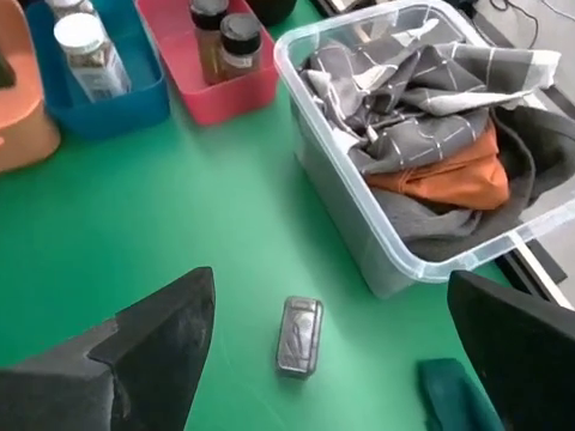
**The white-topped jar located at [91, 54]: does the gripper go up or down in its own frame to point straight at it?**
Up.

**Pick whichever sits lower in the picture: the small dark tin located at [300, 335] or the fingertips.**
The small dark tin located at [300, 335].

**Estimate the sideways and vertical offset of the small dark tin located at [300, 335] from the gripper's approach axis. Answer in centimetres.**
Left: 0.9 centimetres; down: 13.5 centimetres.

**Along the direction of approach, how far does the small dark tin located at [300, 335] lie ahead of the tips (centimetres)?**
15.4 centimetres.

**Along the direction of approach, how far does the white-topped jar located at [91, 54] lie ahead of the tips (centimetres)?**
34.4 centimetres.

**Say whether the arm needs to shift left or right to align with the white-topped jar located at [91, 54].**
Left.

